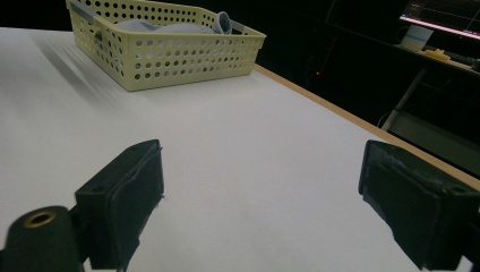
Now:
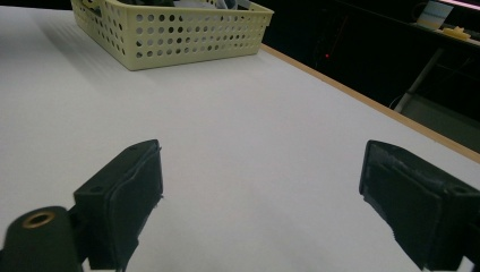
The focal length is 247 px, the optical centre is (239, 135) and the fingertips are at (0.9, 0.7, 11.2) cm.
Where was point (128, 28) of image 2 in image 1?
[128, 53]
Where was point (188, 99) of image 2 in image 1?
[184, 119]
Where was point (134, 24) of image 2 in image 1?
[133, 48]
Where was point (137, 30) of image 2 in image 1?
[136, 54]
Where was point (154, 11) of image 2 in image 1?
[153, 37]
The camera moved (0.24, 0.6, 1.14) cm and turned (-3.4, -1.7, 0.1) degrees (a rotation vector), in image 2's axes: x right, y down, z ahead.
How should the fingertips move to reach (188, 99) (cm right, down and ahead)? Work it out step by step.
In image 1: (184, 119)
Lens distortion: small
With the camera's turn undone = (184, 119) rotated by (3.4, 1.7, -0.1) degrees = (191, 104)
Disparity in y = 104 − 99 = 5 px, too small to triangulate
Depth by eye ≈ 30.5 cm
Right of the camera = (x − centre x) × depth / focal length = (188 − 239) × 30.5 / 247 = -6.3 cm
Down from the camera = (y − centre y) × depth / focal length = (99 − 135) × 30.5 / 247 = -4.4 cm
From the fingertips = (right, down, depth) − fingertips = (-6.3, -4.4, 30.5) − (0.9, 0.7, 11.2) = (-7.2, -5.1, 19.3) cm
Between the fingers? no
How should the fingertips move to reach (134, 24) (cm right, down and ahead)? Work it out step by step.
In image 1: (133, 48)
Lens distortion: small
With the camera's turn undone = (133, 48) rotated by (3.4, 1.7, -0.1) degrees = (139, 33)
Disparity in y = 33 − 24 = 9 px, too small to triangulate
Depth by eye ≈ 29.2 cm
Right of the camera ≈ -12.6 cm
Down from the camera ≈ -13.3 cm
From the fingertips = (right, down, depth) − fingertips = (-12.6, -13.3, 29.2) − (0.9, 0.7, 11.2) = (-13.5, -14.0, 18.0) cm
Between the fingers? no
